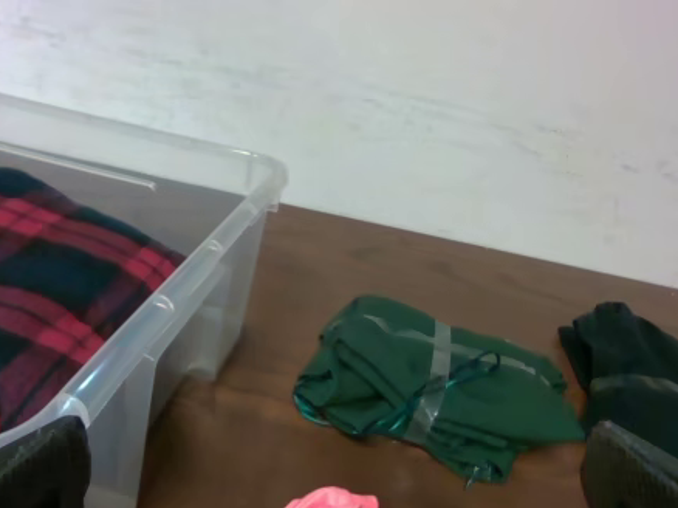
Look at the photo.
How much lateral travel brings the tool tip in line with the plaid shirt located at 0,276?
=> left by 16.1 centimetres
Estimate the left/right move needed to align the gripper with the green garment located at 364,386.
=> right by 1.8 centimetres
Am I, at my fingertips, closer than 70 centimetres to the container located at 189,188?
=> yes
